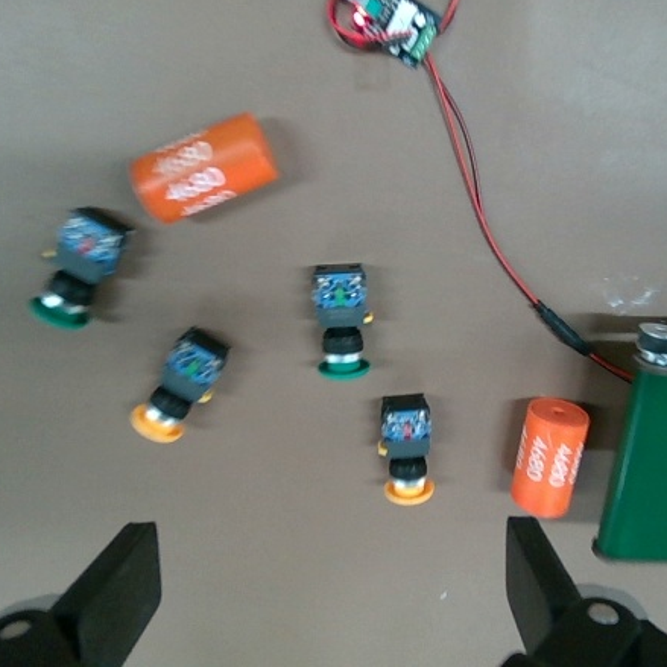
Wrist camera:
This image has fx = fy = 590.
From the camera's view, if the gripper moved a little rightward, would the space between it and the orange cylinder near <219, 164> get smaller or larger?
larger

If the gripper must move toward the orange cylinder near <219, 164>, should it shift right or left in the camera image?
left

